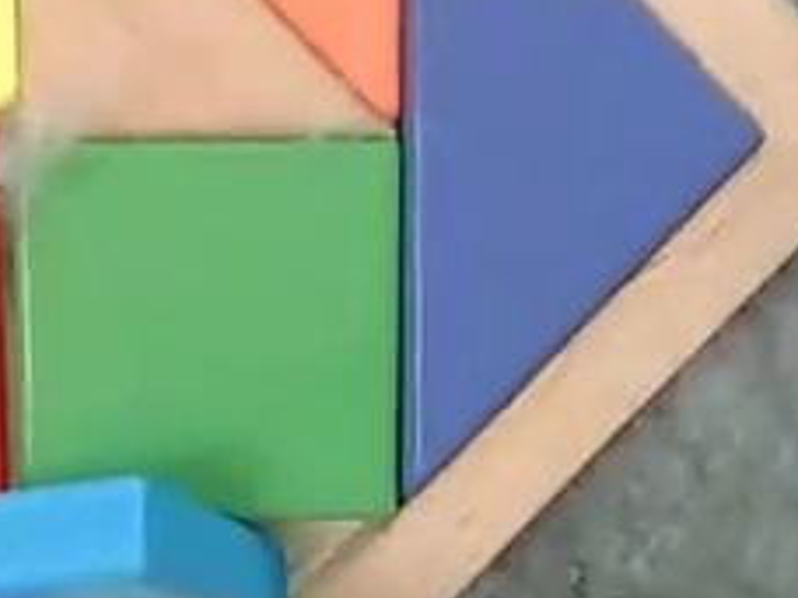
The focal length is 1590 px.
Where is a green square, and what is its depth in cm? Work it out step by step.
Pixel: (204, 344)
Edge pixels: (12, 328), (397, 328)
Size in the image = 397 - 12 = 385 px
Actual size ~ 3.8 cm
Depth = focal length * actual size / size in the image = 1590 * 3.8 / 385 = 15.7 cm
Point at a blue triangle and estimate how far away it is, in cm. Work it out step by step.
Pixel: (568, 134)
Edge pixels: (404, 125), (754, 125)
Size in the image = 754 - 404 = 350 px
Actual size ~ 3.5 cm
Depth = focal length * actual size / size in the image = 1590 * 3.5 / 350 = 15.9 cm
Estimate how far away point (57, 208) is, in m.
0.15
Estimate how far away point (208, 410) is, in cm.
15.6
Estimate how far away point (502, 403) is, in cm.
16.0
